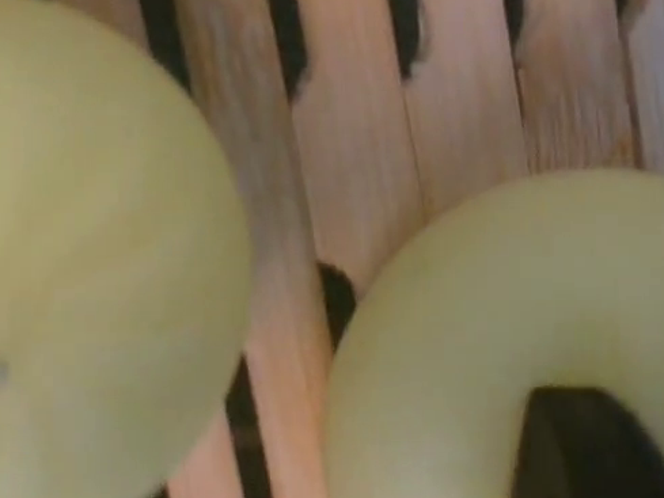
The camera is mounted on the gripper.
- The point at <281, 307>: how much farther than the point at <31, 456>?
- 4.2 cm
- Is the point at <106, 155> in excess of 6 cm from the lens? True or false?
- True
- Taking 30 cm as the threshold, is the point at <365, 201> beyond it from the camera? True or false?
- False
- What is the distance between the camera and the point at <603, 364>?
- 11.8 cm
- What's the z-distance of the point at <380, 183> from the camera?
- 15.0 cm
